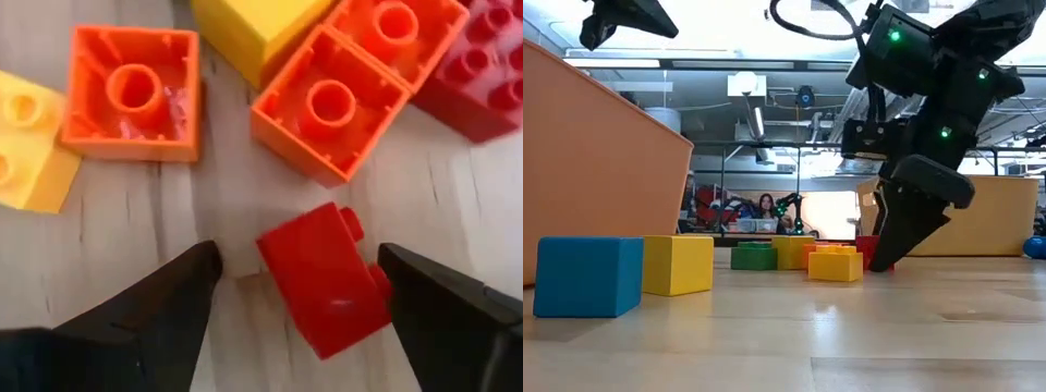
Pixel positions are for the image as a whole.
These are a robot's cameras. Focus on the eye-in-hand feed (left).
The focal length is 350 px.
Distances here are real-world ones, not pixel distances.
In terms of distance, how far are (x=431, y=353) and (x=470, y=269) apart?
0.161 feet

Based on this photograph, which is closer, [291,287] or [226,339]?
[291,287]

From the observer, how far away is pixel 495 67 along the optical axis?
0.104 m

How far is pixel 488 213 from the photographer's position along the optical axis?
0.386ft

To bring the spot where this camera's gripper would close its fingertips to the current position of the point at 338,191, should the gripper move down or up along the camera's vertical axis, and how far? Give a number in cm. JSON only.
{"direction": "up", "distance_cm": 2.0}

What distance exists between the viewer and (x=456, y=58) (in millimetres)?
102

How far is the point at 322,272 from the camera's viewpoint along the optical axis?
3.28 inches

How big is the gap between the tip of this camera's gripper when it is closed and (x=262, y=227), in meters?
0.015

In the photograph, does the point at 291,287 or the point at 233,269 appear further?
the point at 233,269

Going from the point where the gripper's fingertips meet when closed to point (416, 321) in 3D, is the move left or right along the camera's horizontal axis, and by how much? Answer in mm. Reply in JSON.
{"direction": "right", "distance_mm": 25}

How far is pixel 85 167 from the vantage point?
107 millimetres

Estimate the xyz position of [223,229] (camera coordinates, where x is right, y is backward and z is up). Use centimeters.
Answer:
(-1.1, -10.9, -1.0)

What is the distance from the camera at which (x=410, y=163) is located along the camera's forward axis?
0.117 meters

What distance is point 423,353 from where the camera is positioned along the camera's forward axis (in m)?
0.081

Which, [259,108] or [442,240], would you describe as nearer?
[259,108]

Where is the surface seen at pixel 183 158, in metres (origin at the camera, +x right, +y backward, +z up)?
(-0.023, -0.103, 0.011)

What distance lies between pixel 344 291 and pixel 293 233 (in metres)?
0.018

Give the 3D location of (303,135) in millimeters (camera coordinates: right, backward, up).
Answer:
(12, -97, 17)

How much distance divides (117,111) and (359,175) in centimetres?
7.4

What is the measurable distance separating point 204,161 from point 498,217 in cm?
10.0

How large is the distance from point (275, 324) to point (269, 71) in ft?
0.248

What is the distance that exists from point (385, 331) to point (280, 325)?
33mm

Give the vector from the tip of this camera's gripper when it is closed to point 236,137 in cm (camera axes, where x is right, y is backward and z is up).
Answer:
(-2.0, -0.3, 3.7)

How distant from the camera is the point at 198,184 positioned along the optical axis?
0.109 metres

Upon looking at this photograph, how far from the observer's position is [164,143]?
0.293 ft
